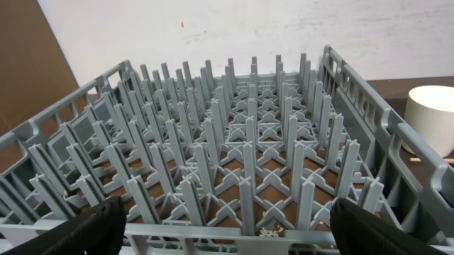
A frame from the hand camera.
The cup seen at 429,110 is positioned to the gripper's right.
Projected onto the approach axis, the distance from the fingertips to the cup seen at 429,110 comes to 19.2 cm.
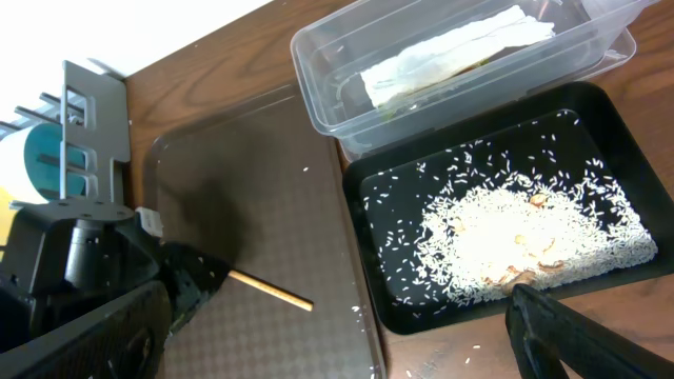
The brown tray seen at 244,195 is positioned to the gripper's left.
Projected onto the approach axis, the distance from the fingertips to the brown tray seen at 244,195 comes to 34.4 cm.
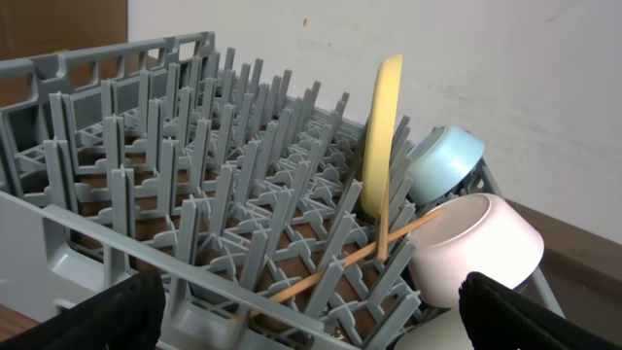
The yellow plate seen at 381,124 is positioned to the gripper's right.
Projected onto the approach axis, the distance from the fingertips to the yellow plate seen at 381,124 comes to 19.4 cm.
